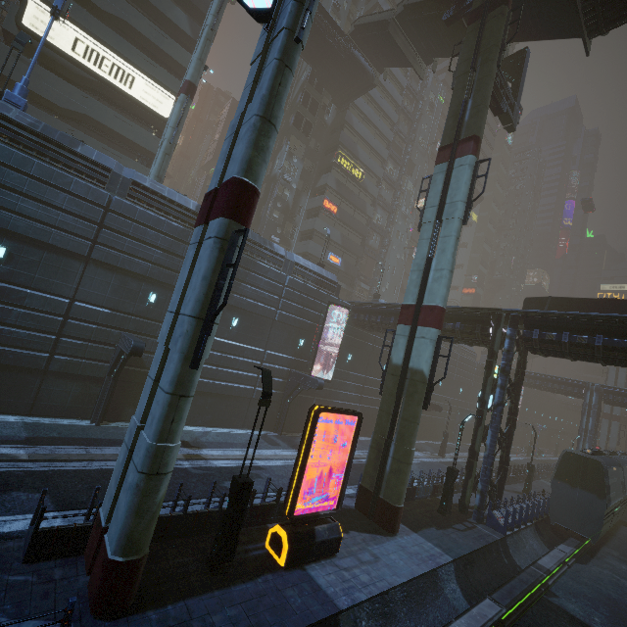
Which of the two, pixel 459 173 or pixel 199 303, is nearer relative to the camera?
pixel 199 303

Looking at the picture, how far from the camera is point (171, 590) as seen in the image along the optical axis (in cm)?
775

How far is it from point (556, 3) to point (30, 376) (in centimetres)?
3542

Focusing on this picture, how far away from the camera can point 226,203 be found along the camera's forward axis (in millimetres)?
7727

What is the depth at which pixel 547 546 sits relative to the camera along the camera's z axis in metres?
19.0

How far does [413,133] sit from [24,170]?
5751 centimetres

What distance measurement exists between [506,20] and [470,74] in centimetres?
341

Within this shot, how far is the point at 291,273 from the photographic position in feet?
81.9

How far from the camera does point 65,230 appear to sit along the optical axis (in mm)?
15688

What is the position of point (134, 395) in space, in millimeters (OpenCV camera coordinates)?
(-10426, 4770, 18281)

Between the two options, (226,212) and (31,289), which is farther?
(31,289)

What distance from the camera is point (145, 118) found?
1122 inches

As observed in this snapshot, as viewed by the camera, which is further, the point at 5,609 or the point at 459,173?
the point at 459,173

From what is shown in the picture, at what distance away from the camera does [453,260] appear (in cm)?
1499

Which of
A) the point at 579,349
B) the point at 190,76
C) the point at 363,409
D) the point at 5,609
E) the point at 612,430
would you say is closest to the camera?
the point at 5,609

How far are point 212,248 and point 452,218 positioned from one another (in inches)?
493

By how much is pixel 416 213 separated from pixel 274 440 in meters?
48.3

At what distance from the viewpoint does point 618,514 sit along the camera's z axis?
2417 centimetres

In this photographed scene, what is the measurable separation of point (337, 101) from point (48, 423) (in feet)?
140

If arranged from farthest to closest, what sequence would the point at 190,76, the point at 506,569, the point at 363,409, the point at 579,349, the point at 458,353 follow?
1. the point at 458,353
2. the point at 363,409
3. the point at 190,76
4. the point at 579,349
5. the point at 506,569

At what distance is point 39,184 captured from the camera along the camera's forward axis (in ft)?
49.0

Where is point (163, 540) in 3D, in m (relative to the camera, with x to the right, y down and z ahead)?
(-4.48, 6.75, 9.34)

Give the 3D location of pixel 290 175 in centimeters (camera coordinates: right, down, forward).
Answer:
(-271, -1620, 3691)
